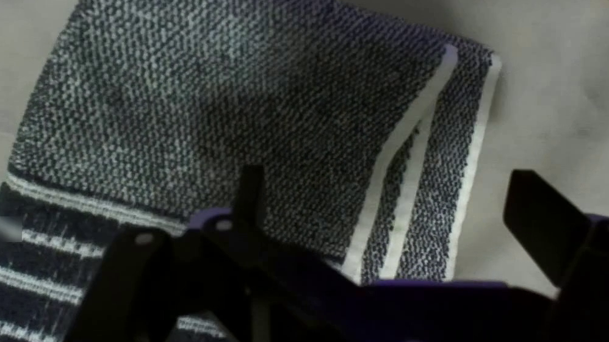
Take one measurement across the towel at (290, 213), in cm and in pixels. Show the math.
Real span ≈ 23.6 cm
Edge pixels: (20, 125), (452, 267)
Span in the image = √((452 − 20)² + (267 − 125)²) = 455 px
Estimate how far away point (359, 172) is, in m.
0.234
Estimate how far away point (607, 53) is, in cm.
29.0
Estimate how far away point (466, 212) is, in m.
0.274
